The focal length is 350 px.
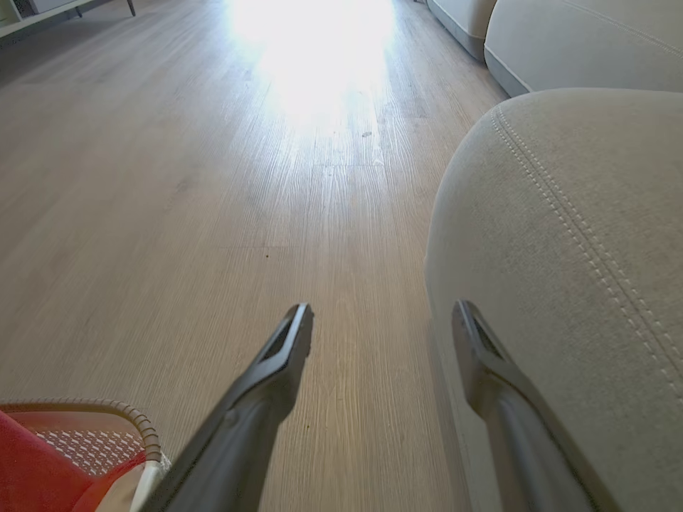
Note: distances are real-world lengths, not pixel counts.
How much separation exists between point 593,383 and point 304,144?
0.919 meters

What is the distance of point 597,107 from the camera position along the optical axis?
0.253 m

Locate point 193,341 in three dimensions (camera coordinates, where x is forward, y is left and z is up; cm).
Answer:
(55.0, 22.0, -12.8)

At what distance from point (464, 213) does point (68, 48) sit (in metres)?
2.183

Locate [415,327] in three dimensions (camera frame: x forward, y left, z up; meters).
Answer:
(0.541, -0.115, -0.112)

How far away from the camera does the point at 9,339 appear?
1.873 ft

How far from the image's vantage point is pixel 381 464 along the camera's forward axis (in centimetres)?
41.1

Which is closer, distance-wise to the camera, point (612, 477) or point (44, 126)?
point (612, 477)

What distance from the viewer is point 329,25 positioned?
6.294ft

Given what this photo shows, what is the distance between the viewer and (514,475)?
2.41 inches

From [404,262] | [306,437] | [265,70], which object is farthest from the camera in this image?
[265,70]

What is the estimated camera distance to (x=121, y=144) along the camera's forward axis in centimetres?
100.5

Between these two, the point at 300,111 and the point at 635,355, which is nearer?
the point at 635,355

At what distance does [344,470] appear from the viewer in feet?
1.345

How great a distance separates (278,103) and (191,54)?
712 mm

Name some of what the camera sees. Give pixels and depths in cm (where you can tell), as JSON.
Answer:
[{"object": "small cream-white perforated plastic basket", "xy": [137, 427]}, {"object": "large grey fabric-upholstered seat", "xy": [636, 285], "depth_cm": 15.3}]

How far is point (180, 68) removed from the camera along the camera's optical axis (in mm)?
1443

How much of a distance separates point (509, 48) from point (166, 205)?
1104 mm
